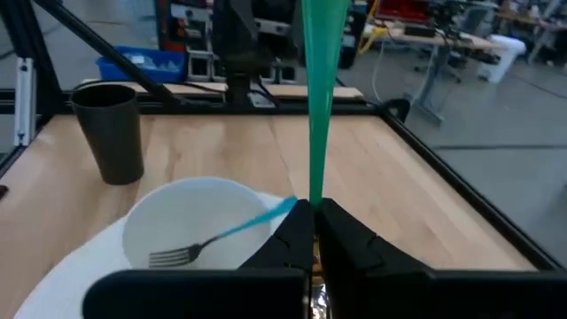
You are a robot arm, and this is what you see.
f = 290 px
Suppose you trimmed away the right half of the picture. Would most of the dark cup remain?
Yes

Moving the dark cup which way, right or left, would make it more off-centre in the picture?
Left

